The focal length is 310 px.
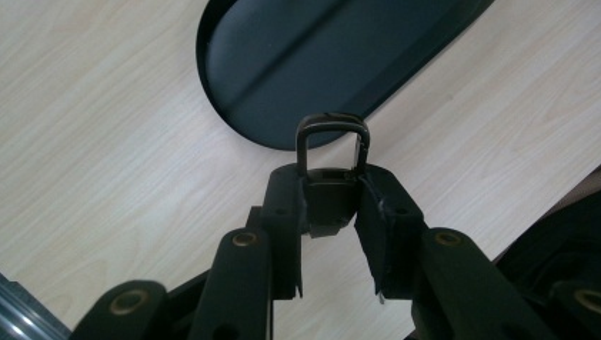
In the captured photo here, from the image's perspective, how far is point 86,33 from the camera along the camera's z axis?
0.843ft

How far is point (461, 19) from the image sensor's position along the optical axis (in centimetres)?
27.9

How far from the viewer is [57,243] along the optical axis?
271mm

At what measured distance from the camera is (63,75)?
259mm

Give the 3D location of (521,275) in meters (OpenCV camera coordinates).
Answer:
(0.251, 0.119, 0.349)

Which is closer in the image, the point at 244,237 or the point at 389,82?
the point at 244,237

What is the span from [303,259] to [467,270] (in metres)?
0.24

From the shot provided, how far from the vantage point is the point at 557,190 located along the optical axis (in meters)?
0.30

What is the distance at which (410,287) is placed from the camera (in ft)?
0.26

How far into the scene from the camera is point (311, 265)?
291mm

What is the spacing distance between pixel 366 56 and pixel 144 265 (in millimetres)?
274

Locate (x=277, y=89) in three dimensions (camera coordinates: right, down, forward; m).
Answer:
(-0.020, -0.071, 0.272)

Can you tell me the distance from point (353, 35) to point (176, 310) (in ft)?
0.88

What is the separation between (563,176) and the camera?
0.987 feet

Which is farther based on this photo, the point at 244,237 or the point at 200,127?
the point at 200,127

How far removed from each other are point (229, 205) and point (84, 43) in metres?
0.18

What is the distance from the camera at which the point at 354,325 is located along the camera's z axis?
0.981 feet

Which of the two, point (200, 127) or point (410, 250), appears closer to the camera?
point (410, 250)

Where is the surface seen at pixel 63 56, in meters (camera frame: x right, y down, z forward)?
(-0.199, -0.095, 0.257)

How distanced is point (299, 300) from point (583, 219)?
334mm

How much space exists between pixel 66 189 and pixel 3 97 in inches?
3.51
